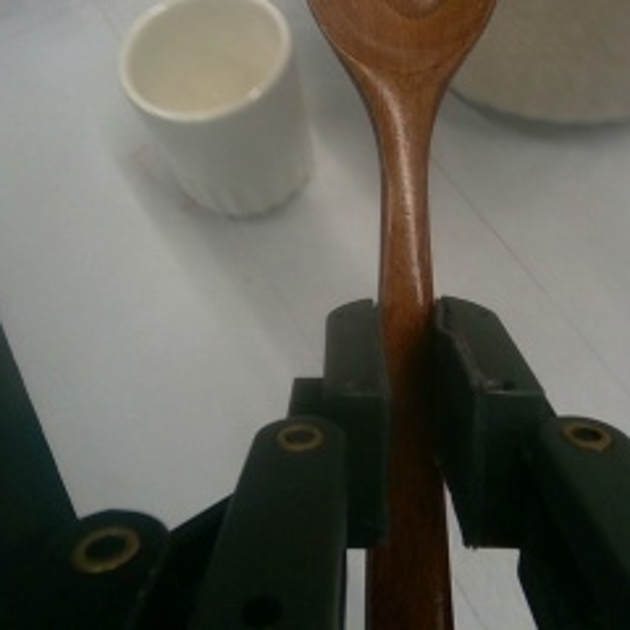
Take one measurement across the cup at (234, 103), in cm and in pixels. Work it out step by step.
Physical size ≈ 5.6 cm
Endpoints: (145, 121), (299, 90)
Size in the image = √((299 − 145)² + (121 − 90)²) = 157 px
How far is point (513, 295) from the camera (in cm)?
23.2
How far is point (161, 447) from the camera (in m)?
0.221
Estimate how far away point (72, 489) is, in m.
0.218
